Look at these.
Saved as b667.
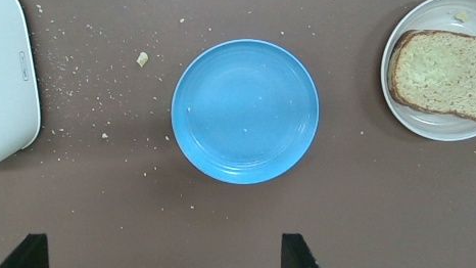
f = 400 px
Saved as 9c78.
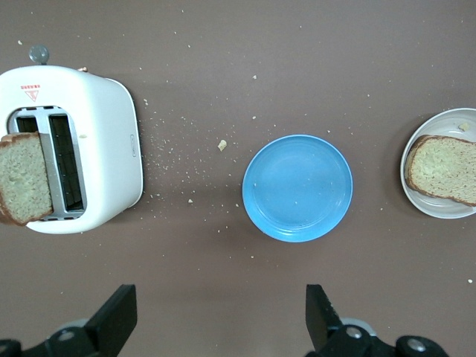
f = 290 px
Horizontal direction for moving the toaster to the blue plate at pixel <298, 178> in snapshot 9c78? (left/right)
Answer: right
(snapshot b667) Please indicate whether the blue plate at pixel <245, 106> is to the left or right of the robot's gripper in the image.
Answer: right
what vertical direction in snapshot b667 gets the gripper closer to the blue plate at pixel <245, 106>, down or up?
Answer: up
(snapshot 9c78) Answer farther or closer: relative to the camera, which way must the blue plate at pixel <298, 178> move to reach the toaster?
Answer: closer
